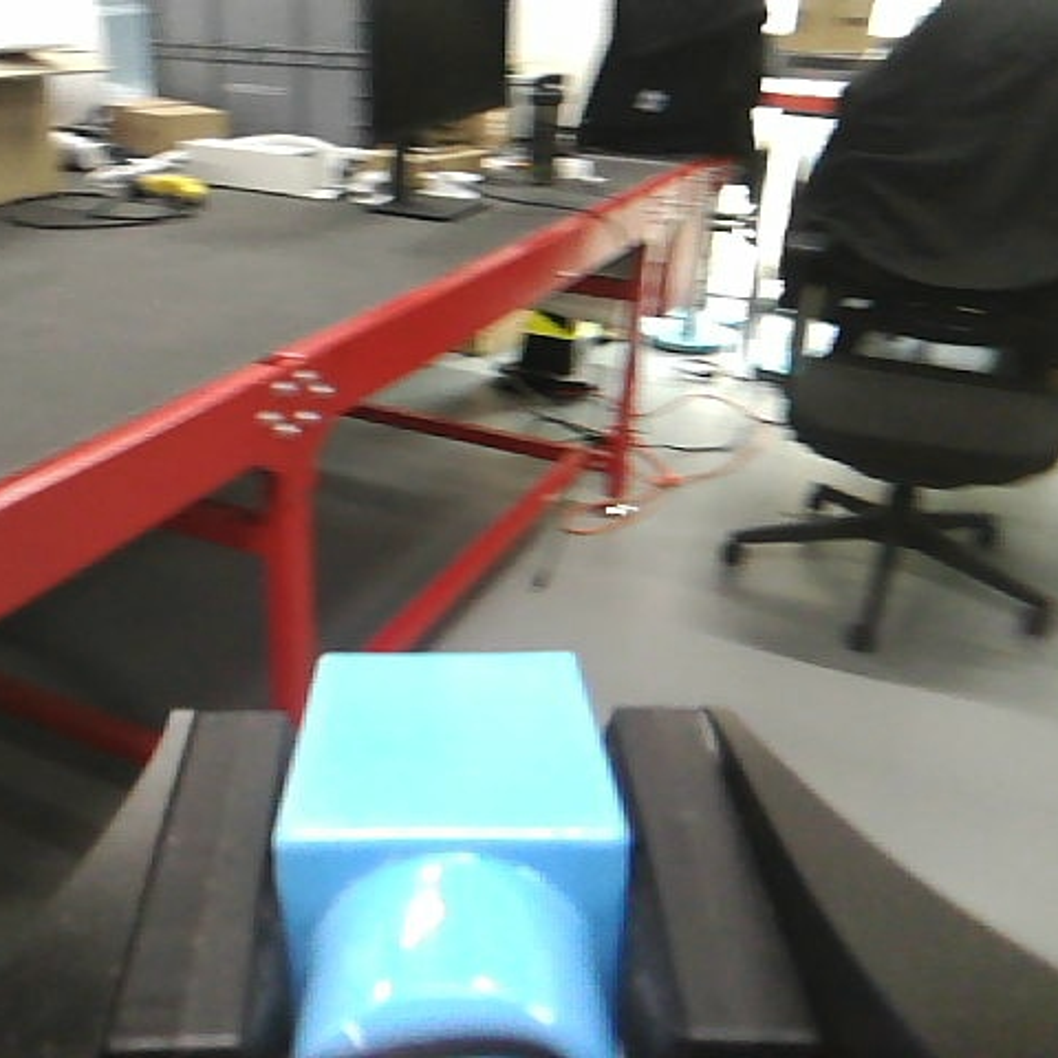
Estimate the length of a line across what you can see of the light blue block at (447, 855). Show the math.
Physical span: about 2.9 cm
Edges: (274, 855), (627, 855)
Span in pixels = 627 - 274 = 353 px
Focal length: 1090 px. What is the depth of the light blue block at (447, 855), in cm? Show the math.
Depth = focal length * physical span / span in pixels = 1090 * 2.9 / 353 = 9.0 cm
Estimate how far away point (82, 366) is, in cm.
100.6
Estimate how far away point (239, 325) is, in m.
1.136
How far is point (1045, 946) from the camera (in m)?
1.483
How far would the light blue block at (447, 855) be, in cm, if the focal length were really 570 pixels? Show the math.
Depth = focal length * physical span / span in pixels = 570 * 2.9 / 353 = 4.7 cm
